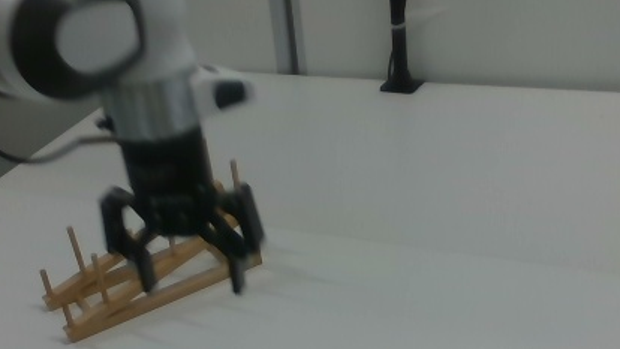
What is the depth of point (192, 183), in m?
0.79
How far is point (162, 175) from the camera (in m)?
0.78
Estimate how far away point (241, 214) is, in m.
0.80
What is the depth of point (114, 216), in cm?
84.1
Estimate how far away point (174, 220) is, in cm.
82.7
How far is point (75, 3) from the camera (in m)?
0.65
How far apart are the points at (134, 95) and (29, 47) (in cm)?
11.3
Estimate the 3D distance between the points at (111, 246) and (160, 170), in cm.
11.9
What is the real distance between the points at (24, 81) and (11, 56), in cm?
2.1
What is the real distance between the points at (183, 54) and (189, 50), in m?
0.01
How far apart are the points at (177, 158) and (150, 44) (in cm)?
10.1
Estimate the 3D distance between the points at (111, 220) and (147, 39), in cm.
19.3
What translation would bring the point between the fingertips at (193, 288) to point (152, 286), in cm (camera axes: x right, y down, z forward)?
-4.2, -0.1, 0.9
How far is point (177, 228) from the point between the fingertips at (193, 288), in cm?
7.1
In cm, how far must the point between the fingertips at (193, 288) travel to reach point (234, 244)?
7.1
